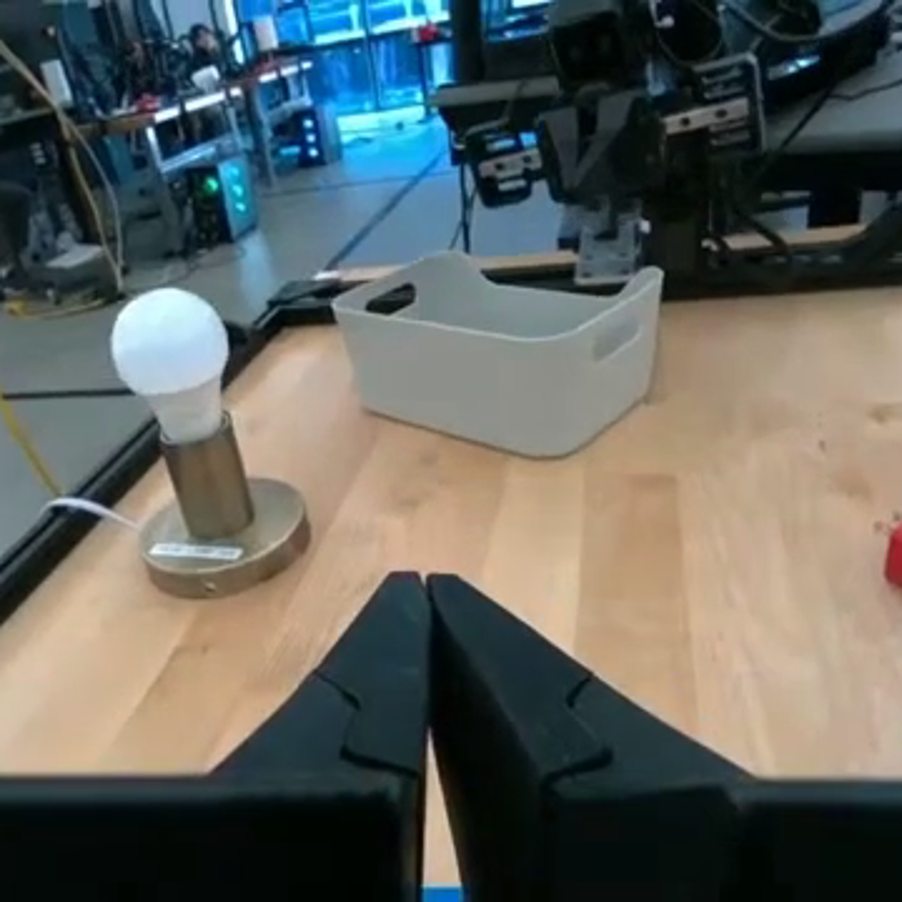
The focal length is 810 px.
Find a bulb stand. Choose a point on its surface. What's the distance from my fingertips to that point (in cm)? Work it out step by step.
Where the fingertips would meet: pixel (420, 601), depth ≈ 11.0 cm
Bulb stand: pixel (224, 539), depth ≈ 45.3 cm
Forward = object depth − fingertip depth = 45.3 − 11.0 = 34.3 cm
Right of the fingertips ≈ -7.7 cm
Down from the fingertips ≈ 2.6 cm
Total distance = √(forward² + right² + down²) = √(34.3² + (-7.7)² + 2.6²) = 35.2 cm
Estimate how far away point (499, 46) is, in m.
1.112
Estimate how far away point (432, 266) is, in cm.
64.4
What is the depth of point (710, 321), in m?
0.649
